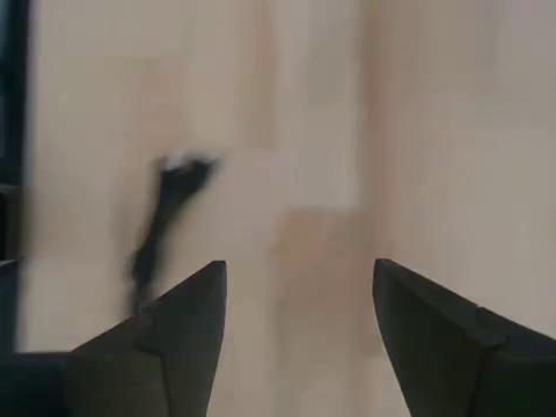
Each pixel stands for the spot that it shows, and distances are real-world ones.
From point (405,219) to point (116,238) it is 162 millimetres.
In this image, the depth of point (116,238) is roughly 214 millimetres.
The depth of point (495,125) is 200 millimetres.
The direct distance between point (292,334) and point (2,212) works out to 172 millimetres.
